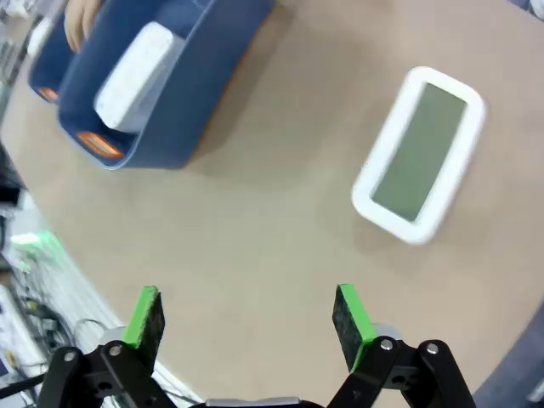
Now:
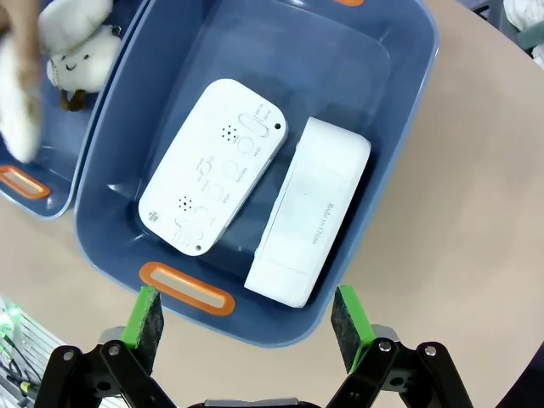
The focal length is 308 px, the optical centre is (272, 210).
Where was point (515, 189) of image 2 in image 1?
hidden
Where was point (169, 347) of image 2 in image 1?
[106, 229]
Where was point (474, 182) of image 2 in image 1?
[352, 82]
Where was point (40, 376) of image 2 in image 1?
[48, 299]
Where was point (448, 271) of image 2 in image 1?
[322, 175]
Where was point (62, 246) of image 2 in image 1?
[70, 150]
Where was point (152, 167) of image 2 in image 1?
hidden
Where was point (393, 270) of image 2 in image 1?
[261, 166]
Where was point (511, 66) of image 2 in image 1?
out of view
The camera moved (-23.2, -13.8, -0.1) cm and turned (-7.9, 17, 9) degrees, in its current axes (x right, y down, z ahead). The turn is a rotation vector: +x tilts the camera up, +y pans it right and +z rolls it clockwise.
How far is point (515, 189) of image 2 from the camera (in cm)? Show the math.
Same point in image 1: hidden, so can't triangulate
Depth ≈ 26.2 cm
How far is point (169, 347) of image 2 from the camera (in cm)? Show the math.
Same point in image 1: (106, 229)
Lens distortion: too large to triangulate
Depth ≈ 32.8 cm
